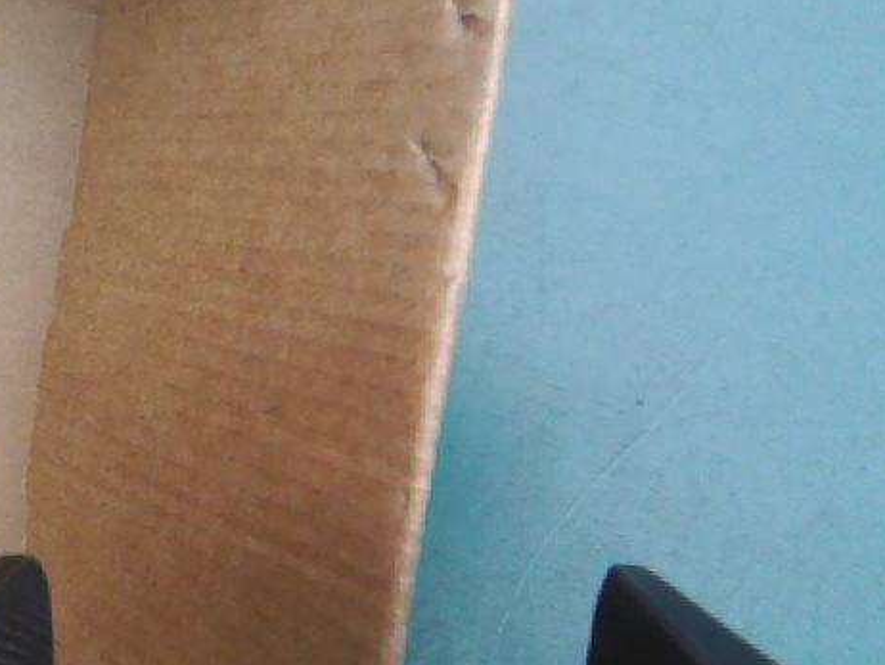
How far off are the gripper fingertips from the bare teal-green cover at (696,252)?
A) 34 cm
B) 72 cm
C) 154 cm
D) 16 cm
D

